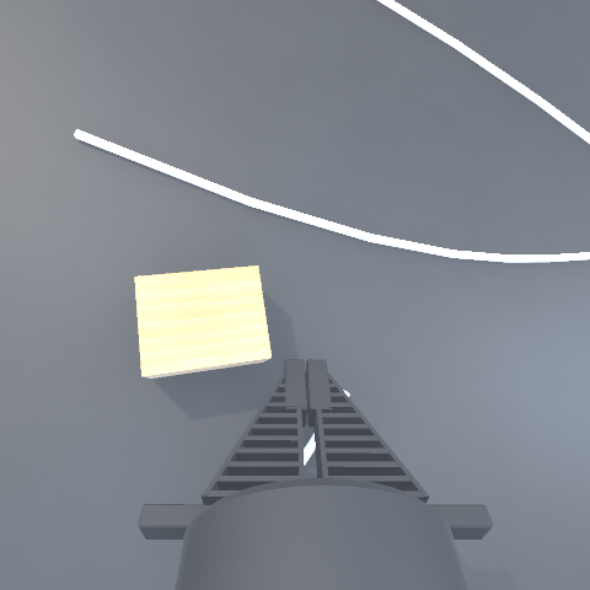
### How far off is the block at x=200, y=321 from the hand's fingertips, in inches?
Close to 1.8 in.

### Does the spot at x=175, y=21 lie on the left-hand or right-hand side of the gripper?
The spot at x=175, y=21? left.

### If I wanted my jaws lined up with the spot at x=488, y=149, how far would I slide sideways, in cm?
Estimate: 10.6 cm right.

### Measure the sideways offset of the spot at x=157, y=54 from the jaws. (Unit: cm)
Just about 7.0 cm left.

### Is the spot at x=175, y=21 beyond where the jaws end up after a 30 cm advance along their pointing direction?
no

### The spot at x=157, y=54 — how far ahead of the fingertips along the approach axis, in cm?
11.9 cm more.

